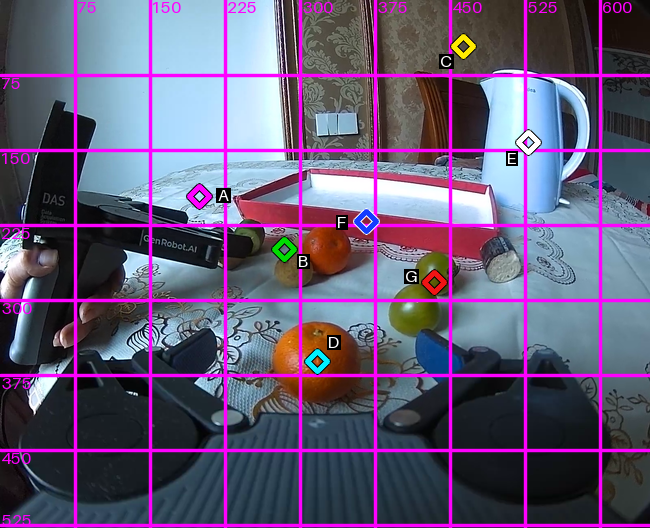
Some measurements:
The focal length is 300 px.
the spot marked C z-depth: 1.184 m
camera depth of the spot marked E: 0.367 m
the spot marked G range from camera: 0.219 m
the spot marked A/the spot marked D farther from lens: the spot marked A
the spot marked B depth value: 0.325 m
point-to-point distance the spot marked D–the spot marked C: 1.759 m
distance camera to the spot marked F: 0.313 m
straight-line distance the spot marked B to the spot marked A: 0.337 m
